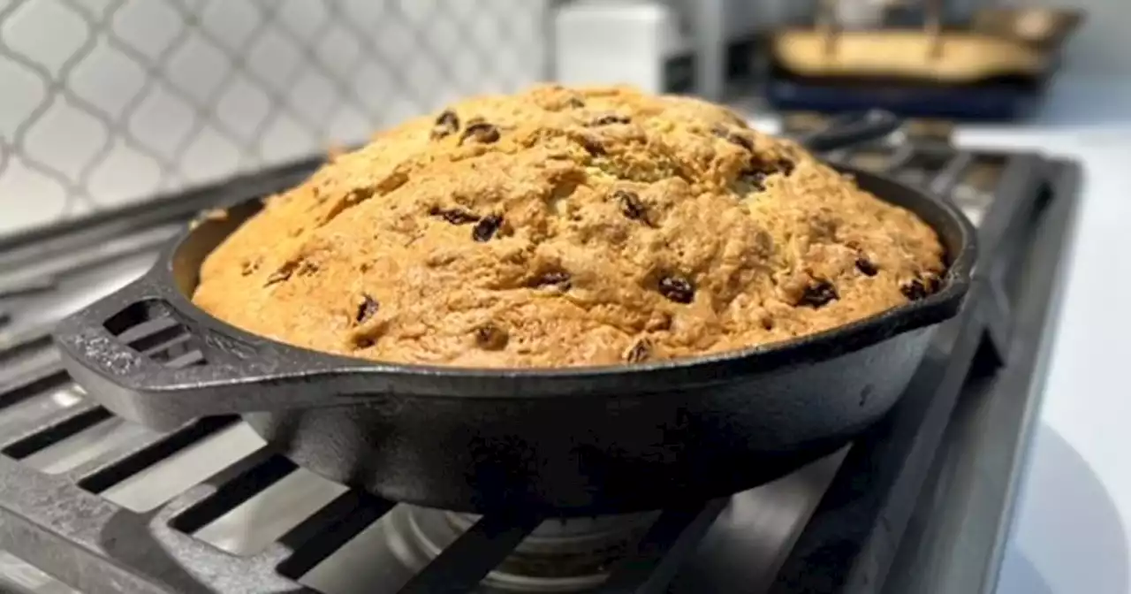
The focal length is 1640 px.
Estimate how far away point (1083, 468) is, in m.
0.648
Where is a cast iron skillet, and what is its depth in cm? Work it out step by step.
Position in the image: (517, 411)
Opposite edges: (76, 376), (897, 391)
Apparent size = √((897 - 76)² + (391 - 376)²) = 821 px
True size ≈ 25.9 cm
Distance from the camera = focal length × true size / apparent size = 1640 × 25.9 / 821 = 51.7 cm
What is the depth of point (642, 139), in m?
0.634
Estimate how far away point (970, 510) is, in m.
0.587
